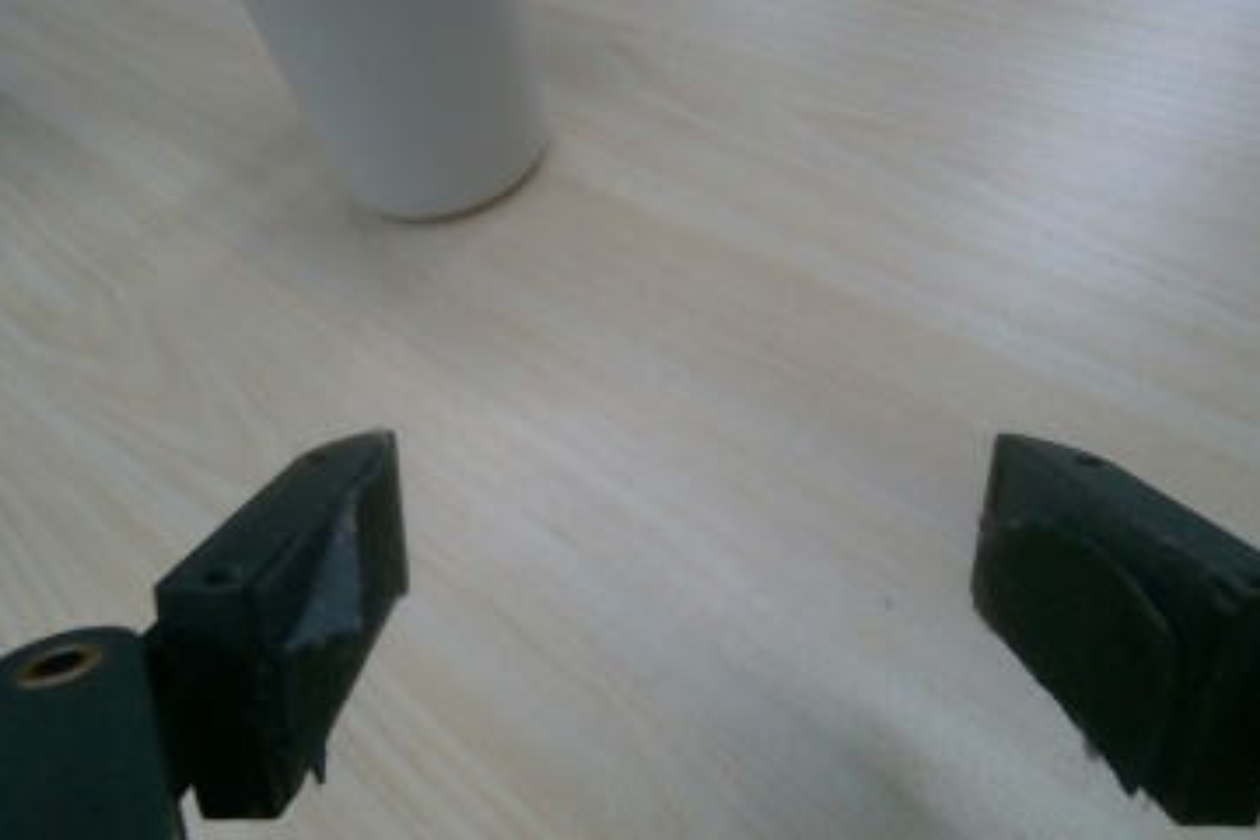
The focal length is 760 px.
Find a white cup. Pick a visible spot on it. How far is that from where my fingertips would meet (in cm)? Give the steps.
Where the fingertips would meet: pixel (678, 464), depth ≈ 11.2 cm
White cup: pixel (411, 78), depth ≈ 19.8 cm
Ahead = object depth − fingertip depth = 19.8 − 11.2 = 8.6 cm
Right of the fingertips ≈ -6.3 cm
Down from the fingertips ≈ -9.6 cm
Straight-line distance = √(ahead² + right² + down²) = √(8.6² + (-6.3)² + (-9.6)²) = 14.3 cm
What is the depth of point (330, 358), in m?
0.205
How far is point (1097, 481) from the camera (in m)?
0.080
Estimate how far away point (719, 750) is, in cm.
13.5
